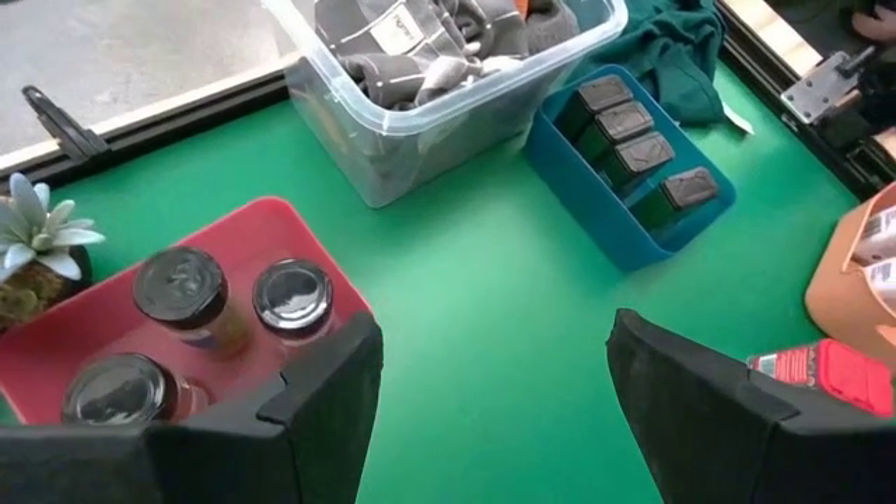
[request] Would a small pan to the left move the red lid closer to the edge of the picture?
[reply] yes
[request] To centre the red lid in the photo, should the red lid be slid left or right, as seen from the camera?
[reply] left
